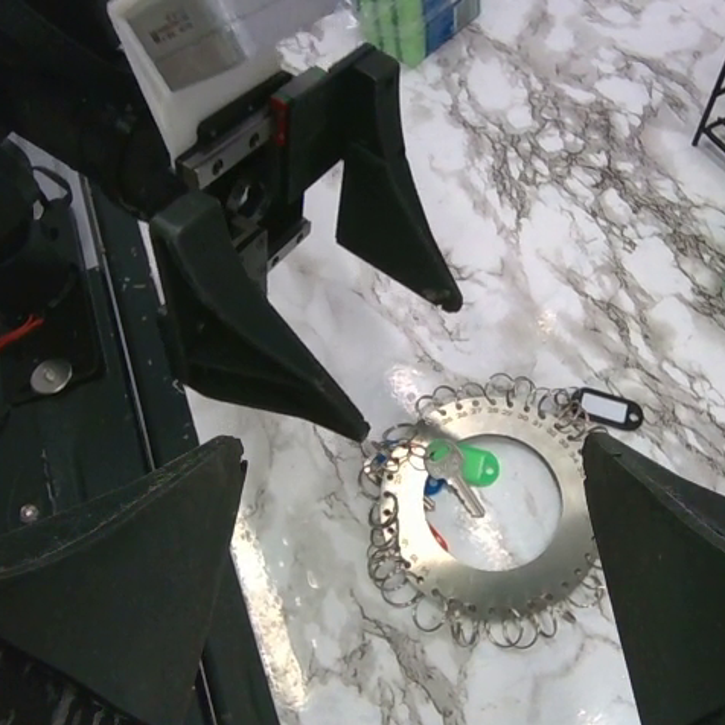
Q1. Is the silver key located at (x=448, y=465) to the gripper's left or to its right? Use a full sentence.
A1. The lateral correction needed for the silver key located at (x=448, y=465) is to the right.

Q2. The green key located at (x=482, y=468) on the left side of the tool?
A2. nope

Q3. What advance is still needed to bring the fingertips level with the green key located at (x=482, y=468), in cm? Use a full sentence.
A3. Along where the gripper points, the separation between its tips and the green key located at (x=482, y=468) is 11.9 centimetres.

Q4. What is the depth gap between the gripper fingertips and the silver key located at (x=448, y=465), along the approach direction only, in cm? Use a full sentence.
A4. To be level with the silver key located at (x=448, y=465), the gripper must still advance 12.2 centimetres.

